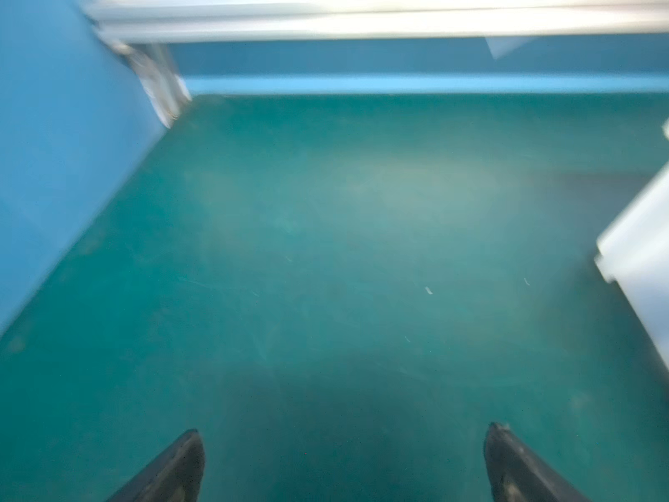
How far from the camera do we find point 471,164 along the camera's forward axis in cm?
25.2

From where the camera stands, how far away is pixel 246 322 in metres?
0.174

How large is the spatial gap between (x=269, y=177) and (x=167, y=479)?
0.727 ft

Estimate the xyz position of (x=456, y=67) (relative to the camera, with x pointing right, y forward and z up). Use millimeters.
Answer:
(140, 328, 194)

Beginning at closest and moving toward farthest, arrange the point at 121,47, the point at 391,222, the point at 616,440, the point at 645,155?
the point at 616,440 < the point at 391,222 < the point at 645,155 < the point at 121,47

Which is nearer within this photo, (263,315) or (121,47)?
(263,315)

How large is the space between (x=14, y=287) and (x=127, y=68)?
0.825 ft

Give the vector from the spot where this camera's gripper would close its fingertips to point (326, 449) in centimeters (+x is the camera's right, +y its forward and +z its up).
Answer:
(-0.6, 4.0, -3.3)

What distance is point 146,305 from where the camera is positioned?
18.7cm

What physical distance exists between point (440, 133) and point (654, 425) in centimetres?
24.9

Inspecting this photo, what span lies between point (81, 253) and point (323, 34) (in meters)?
0.277

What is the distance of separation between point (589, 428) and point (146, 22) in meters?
0.457

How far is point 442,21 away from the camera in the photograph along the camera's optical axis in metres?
0.271

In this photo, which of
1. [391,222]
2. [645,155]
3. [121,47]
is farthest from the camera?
[121,47]

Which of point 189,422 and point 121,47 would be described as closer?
point 189,422

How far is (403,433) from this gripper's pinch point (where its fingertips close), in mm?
59

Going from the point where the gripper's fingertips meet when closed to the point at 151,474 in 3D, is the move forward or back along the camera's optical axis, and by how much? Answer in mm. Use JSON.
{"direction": "back", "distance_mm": 20}

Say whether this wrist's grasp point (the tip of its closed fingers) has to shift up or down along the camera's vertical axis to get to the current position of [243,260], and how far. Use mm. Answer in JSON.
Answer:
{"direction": "up", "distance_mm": 49}

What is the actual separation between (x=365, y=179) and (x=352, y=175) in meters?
0.013

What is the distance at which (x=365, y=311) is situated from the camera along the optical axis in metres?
0.173

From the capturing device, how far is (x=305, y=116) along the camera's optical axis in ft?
1.046

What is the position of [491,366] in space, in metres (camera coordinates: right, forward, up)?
(0.086, 0.148, -0.059)

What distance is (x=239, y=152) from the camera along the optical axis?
285mm

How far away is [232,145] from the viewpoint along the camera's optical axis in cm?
29.3

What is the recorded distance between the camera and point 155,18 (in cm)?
29.7

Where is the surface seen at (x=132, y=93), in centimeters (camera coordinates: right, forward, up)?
(-23.2, 34.2, 16.9)

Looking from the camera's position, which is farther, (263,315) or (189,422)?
(263,315)
